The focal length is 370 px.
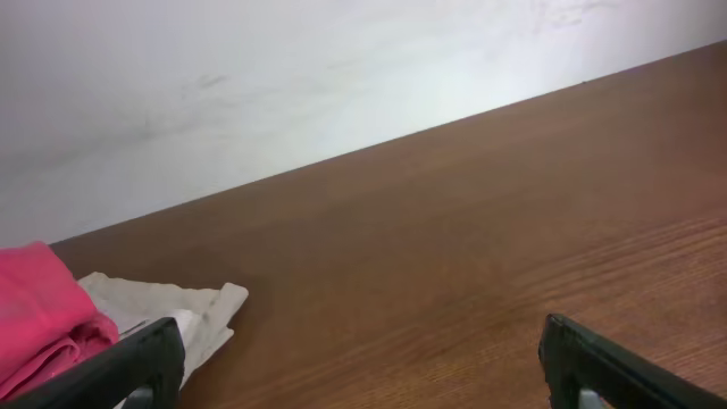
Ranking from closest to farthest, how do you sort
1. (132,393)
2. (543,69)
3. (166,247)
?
(132,393) < (166,247) < (543,69)

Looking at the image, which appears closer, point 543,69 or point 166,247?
point 166,247

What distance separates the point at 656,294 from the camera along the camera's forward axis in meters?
0.282

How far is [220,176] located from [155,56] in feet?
0.634

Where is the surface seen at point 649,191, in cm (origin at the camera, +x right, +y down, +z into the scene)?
(30.1, -1.5, 38.6)

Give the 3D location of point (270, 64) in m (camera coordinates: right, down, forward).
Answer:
(-0.137, -0.206, 0.539)

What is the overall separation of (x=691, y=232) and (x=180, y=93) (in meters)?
0.620

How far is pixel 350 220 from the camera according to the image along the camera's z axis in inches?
17.96

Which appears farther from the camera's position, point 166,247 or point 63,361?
point 166,247

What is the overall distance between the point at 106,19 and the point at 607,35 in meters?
0.793

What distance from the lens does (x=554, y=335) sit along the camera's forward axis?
89mm

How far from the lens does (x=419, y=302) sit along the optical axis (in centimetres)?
32.3

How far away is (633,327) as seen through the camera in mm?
263

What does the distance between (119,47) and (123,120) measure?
0.329 ft

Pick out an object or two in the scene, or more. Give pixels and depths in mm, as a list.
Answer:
- white wall [285, 80]: 554 mm

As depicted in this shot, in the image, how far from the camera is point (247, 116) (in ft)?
1.856

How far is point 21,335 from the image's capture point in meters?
0.198

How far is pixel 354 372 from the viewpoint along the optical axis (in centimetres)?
27.8
